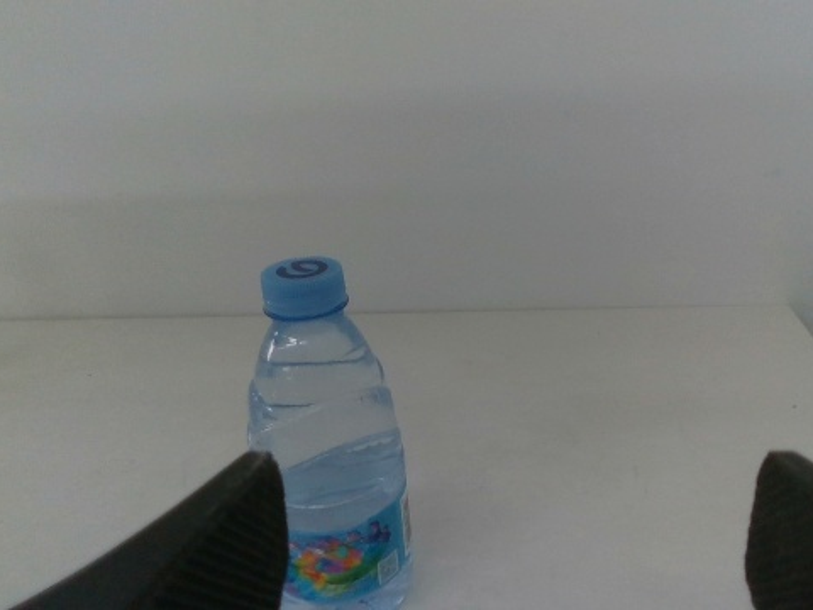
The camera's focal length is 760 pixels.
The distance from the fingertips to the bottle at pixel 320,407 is 20 centimetres.
